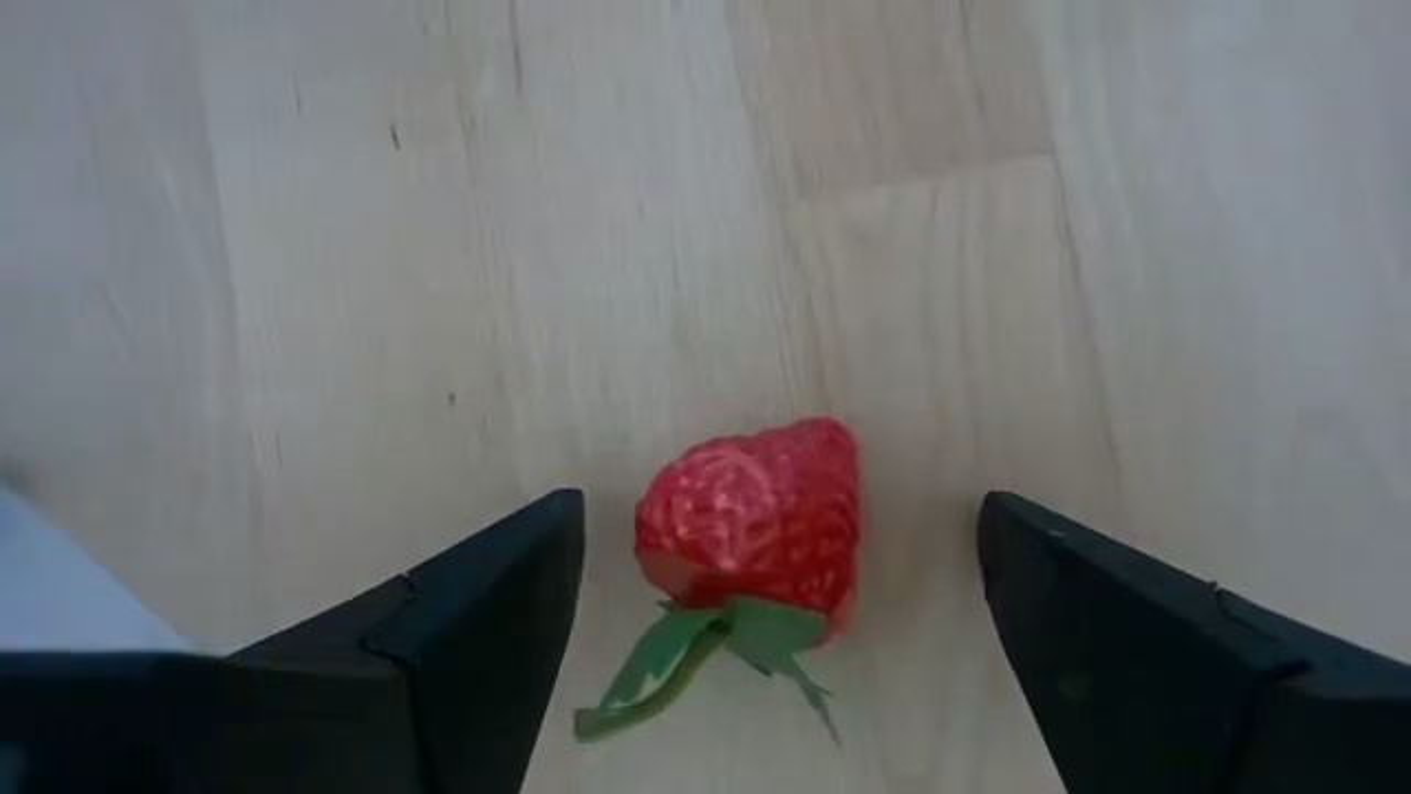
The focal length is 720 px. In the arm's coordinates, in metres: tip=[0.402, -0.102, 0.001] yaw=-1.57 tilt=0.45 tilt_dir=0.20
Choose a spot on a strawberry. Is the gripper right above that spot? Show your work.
Strawberry: pixel (746, 508)
Where the gripper would land: (777, 528)
Offset right in the picture ≈ -0.004 m
Offset up in the picture ≈ 0.004 m
Picture right, in the arm's axes = (cos(yaw), sin(yaw)) = (cos(-1.57), sin(-1.57)) = (0.001, -1.000)
Picture up, in the arm's axes = (-sin(yaw), cos(yaw)) = (1.000, 0.001)
Move = offset right × picture right + offset up × picture up = -0.004 × (0.001, -1.000) + 0.004 × (1.000, 0.001) = (0.004, 0.004) m
Target = tip + move = (0.402, -0.102) + (0.004, 0.004) = (0.406, -0.098) m
Length of the move = √(0.004² + 0.004²) = 0.006 m
Lined up (within 0.02 m)? 0.006 < 0.02, so yes
